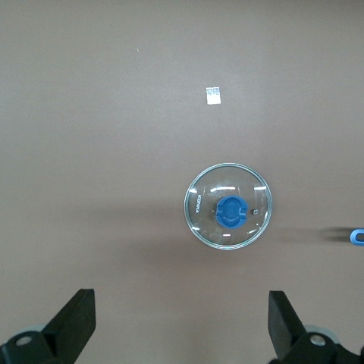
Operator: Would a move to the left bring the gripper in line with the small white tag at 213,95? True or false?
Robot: false
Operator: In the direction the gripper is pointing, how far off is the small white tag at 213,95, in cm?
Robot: 40.2 centimetres
